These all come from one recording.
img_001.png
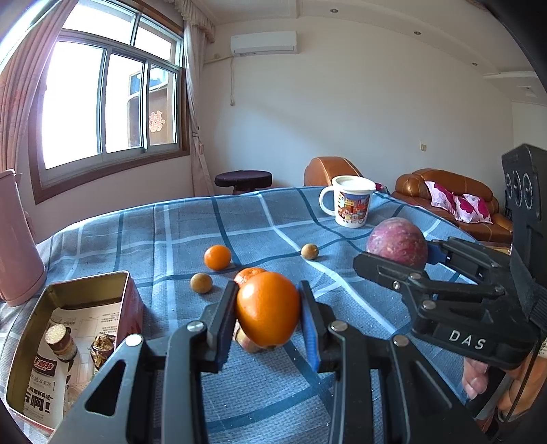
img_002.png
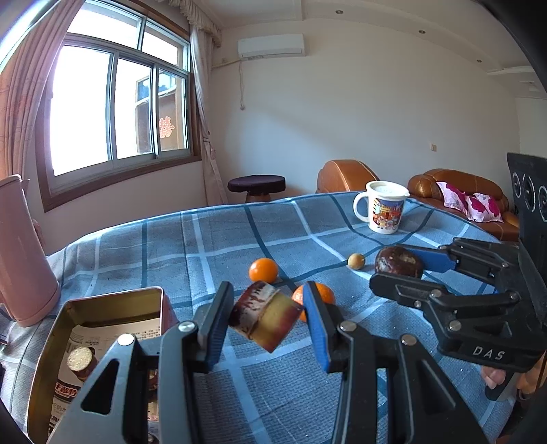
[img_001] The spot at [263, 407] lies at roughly 12.0 centimeters from the camera.
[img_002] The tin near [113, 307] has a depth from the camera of 18.5 centimeters.
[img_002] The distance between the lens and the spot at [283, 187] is 209.4 centimeters.
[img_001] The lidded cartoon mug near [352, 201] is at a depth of 39.9 centimeters.
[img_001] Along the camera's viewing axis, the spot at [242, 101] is 212.3 centimeters out.
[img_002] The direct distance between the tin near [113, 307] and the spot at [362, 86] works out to 279.2 centimeters.
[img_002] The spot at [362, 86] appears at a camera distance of 183.1 centimeters.
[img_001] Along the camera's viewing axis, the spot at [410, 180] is 196.1 centimeters out.
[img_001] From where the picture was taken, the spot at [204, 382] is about 13.6 centimeters away.
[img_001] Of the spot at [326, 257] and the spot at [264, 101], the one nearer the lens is the spot at [326, 257].
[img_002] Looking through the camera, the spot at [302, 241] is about 38.5 centimeters away.
